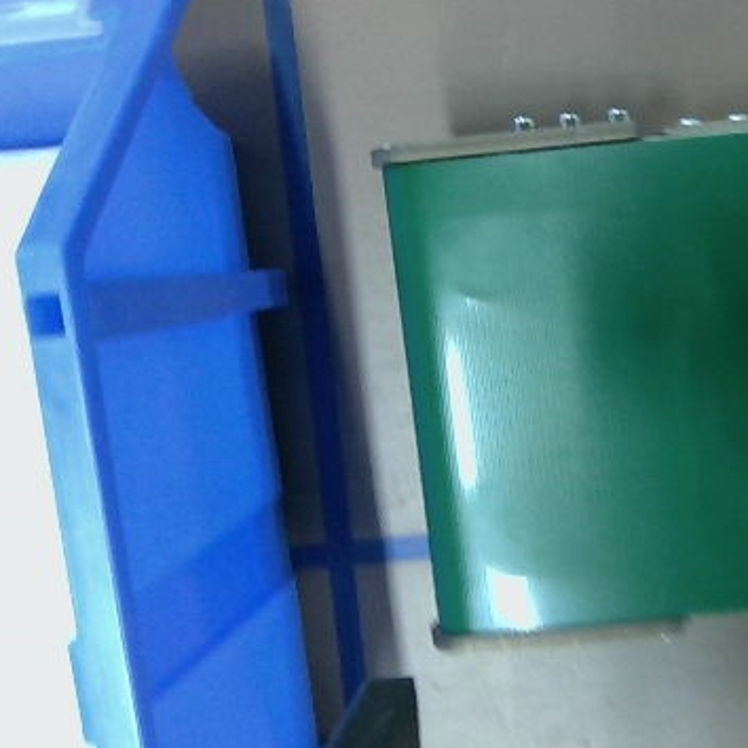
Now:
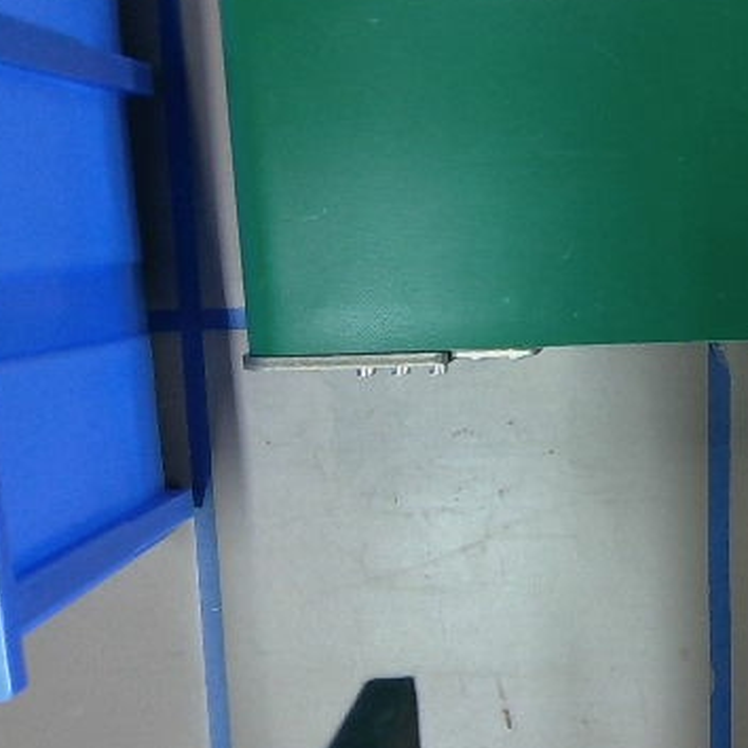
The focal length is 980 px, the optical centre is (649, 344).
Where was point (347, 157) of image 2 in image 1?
[551, 399]
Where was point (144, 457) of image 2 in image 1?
[300, 724]
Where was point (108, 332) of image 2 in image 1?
[256, 592]
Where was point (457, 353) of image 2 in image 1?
[688, 618]
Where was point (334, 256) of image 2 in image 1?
[539, 517]
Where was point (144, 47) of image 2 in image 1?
[271, 242]
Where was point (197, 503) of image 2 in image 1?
out of view
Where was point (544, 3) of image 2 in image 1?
out of view
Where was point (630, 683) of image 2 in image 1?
out of view
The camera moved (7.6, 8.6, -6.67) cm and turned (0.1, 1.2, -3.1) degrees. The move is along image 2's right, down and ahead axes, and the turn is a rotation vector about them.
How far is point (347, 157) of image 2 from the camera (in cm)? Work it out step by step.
Same point in image 1: (551, 399)
Lens distortion: small
With the camera's turn undone = (551, 399) rotated by (-0.1, -1.2, 3.1) degrees = (527, 395)
Shift in y = 395 - 157 = 238 px
Pixels from centre = 395 - 344 = 51 px
Depth = (focal length · move down - pixels from centre · move ahead) / shift = (980 · 8.6 - 51 · (-6.67)) / 238 = (8428 - (-340.17)) / 238 = 8768.17 / 238 = 36.8 cm
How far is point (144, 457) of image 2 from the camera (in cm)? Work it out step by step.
Same point in image 1: (300, 724)
Lens distortion: small
With the camera's turn undone = (300, 724) rotated by (-0.1, -1.2, 3.1) degrees = (256, 709)
Shift in y = 709 - 457 = 252 px
Pixels from centre = 709 - 344 = 365 px
Depth = (focal length · move down - pixels from centre · move ahead) / shift = (980 · 8.6 - 365 · (-6.67)) / 252 = (8428 - (-2434.55)) / 252 = 10862.55 / 252 = 43.1 cm
